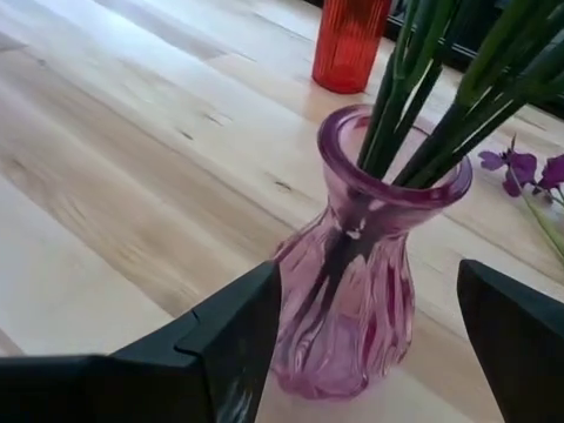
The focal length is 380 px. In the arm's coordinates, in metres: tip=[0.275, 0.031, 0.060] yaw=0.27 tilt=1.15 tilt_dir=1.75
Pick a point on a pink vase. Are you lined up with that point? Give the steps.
Pink vase: at (347, 309)
Spot straight below the gripper: (373, 278)
Gap right in the image ≈ -0.005 m
Gap up in the image ≈ -0.003 m
Image right, in the arm's axes = (cos(yaw), sin(yaw)) = (cos(0.27), sin(0.27)) = (0.964, 0.267)
Image up, in the arm's axes = (-sin(yaw), cos(yaw)) = (-0.267, 0.964)
Move = gap right · image right + gap up · image up = -0.005 · (0.964, 0.267) + (-0.003) · (-0.267, 0.964) = (-0.004, -0.004) m
Goal = tip + move = (0.275, 0.031) + (-0.004, -0.004) = (0.271, 0.027) m
Length of the move = √((-0.004)² + (-0.004)²) = 0.006 m
Lined up (within 0.02 m)? 0.006 < 0.02, so yes
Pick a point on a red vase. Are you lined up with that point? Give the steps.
Red vase: at (338, 40)
Spot straight below the gripper: (373, 278)
Gap right in the image ≈ -0.003 m
Gap up in the image ≈ 0.254 m
Image right, in the arm's axes = (cos(yaw), sin(yaw)) = (cos(0.27), sin(0.27)) = (0.964, 0.267)
Image up, in the arm's axes = (-sin(yaw), cos(yaw)) = (-0.267, 0.964)
Move = gap right · image right + gap up · image up = -0.003 · (0.964, 0.267) + 0.254 · (-0.267, 0.964) = (-0.071, 0.244) m
Goal = tip + move = (0.275, 0.031) + (-0.071, 0.244) = (0.204, 0.275) m
Length of the move = √((-0.071)² + 0.244²) = 0.254 m
Lined up (within 0.02 m)? 0.254 ≥ 0.02, so no
